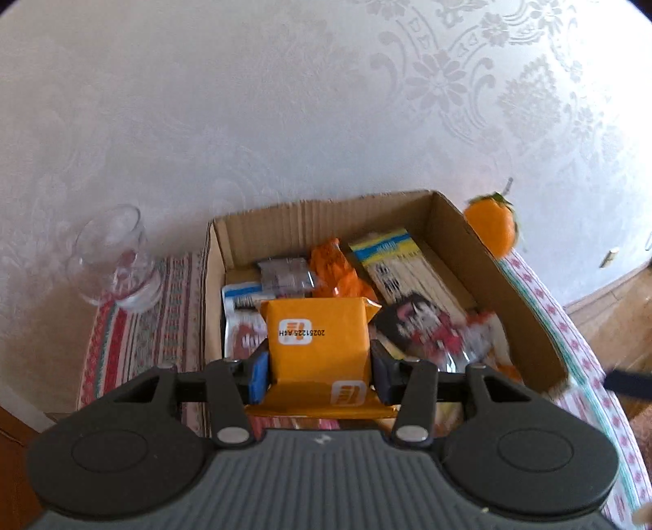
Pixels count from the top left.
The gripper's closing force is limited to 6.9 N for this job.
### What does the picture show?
A black gripper holds an orange packet at an open cardboard box of packaged goods, with a clear glass and an orange fruit-like object nearby.

### Please identify which of the surface at (x=431, y=391) and the patterned tablecloth near (x=134, y=326) is nearest the camera. Return JSON.
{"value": "surface at (x=431, y=391)"}

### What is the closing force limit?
The closing force limit is 6.9 N.

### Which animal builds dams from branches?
The beaver

### the open cardboard box near (x=505, y=285) or the orange snack packet near (x=320, y=338) nearer to camera
Return JSON.
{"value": "orange snack packet"}

### How far away from the viewer does the surface at (x=472, y=336) sit, in centimetres? Return JSON.
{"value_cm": 21.9}

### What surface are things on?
A table with a patterned cloth

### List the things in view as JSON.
["gripper", "orange packet", "cardboard box", "assorted packets", "clear glass", "orange fruit-like object", "patterned tablecloth", "wallpapered wall"]

